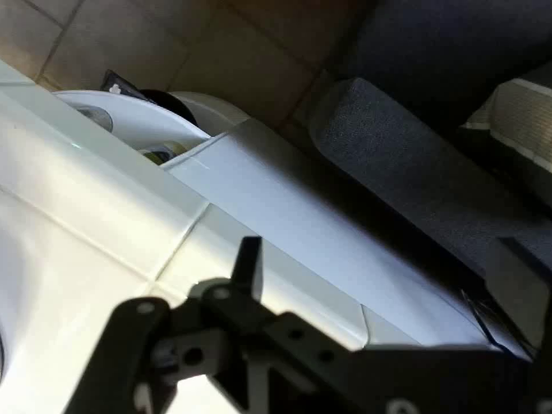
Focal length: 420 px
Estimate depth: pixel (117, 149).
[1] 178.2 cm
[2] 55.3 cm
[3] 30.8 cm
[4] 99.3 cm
3
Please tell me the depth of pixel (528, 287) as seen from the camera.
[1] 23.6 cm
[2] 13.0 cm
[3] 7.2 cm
2
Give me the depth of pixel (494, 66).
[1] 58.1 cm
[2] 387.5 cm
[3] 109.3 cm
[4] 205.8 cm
1
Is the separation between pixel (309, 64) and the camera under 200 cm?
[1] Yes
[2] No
1
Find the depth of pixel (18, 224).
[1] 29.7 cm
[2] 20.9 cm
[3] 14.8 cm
1
